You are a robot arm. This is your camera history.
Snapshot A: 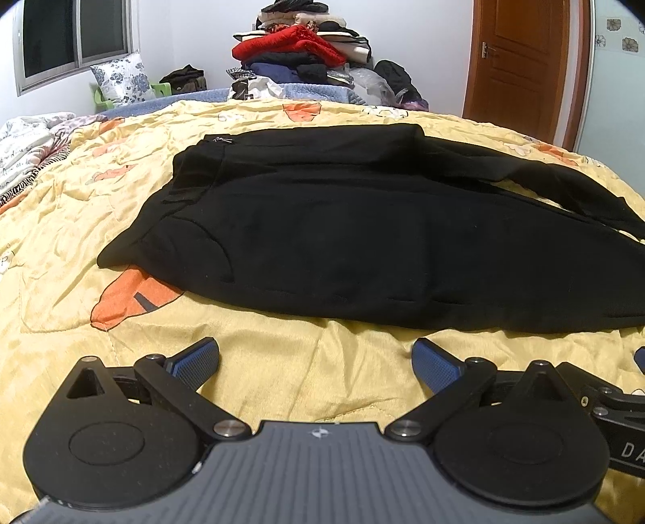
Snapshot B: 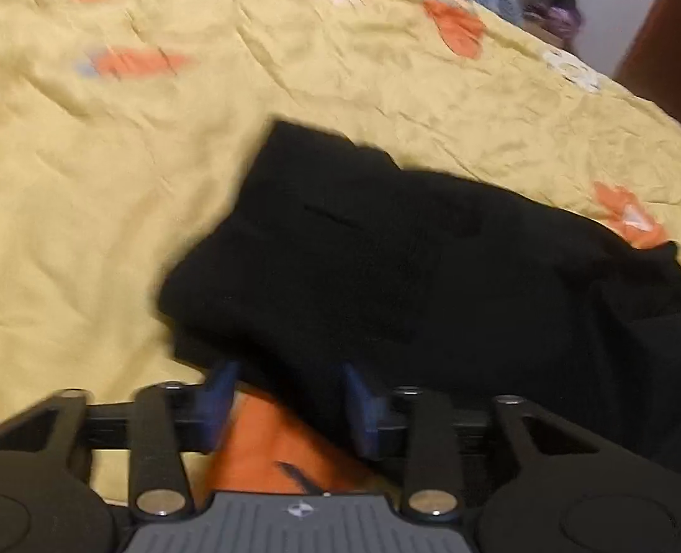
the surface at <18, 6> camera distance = 30.9 centimetres
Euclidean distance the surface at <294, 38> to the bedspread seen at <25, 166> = 25.3 centimetres
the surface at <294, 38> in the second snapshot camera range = 36.4 centimetres
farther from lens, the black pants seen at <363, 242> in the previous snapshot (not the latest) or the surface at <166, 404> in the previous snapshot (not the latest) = The black pants seen at <363, 242> in the previous snapshot (not the latest)
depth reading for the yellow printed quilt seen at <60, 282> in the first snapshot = 17.4 centimetres
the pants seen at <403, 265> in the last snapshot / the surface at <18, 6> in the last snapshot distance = 43.1 centimetres
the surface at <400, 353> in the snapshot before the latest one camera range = 14.4 centimetres
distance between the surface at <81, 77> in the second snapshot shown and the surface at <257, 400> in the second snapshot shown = 25.8 centimetres
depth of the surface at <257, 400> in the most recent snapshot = 17.5 centimetres
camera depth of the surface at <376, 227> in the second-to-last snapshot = 20.5 centimetres
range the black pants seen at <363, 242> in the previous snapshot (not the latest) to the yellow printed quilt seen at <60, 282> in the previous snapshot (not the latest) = 23.8 centimetres
